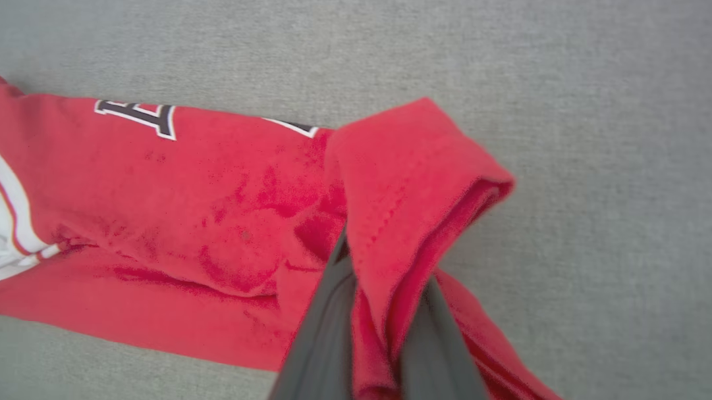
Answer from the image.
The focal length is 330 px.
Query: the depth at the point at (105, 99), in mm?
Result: About 226 mm
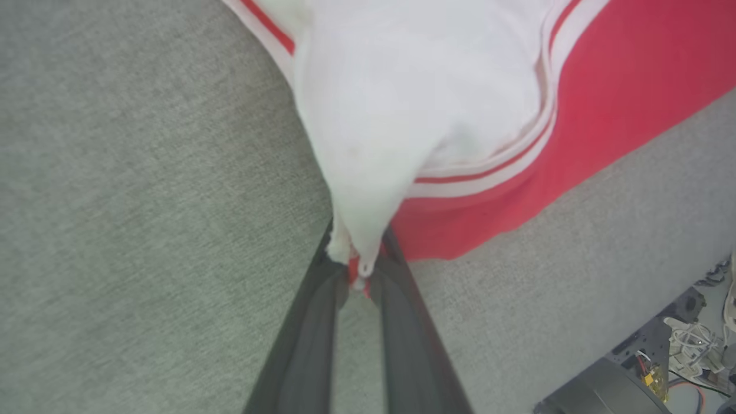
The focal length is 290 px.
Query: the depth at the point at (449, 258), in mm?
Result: About 129 mm
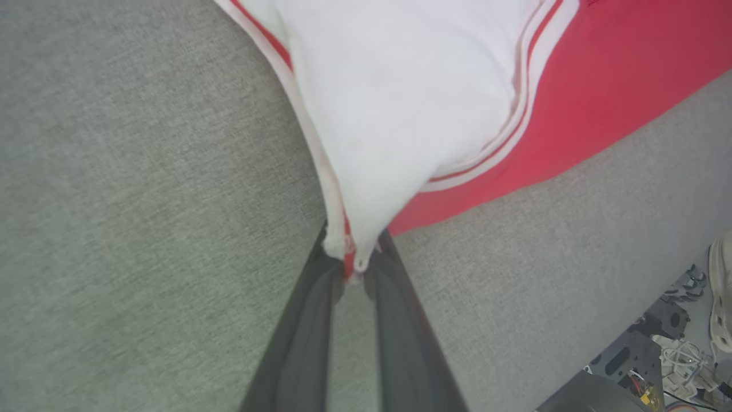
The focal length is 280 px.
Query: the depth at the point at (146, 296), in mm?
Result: About 109 mm
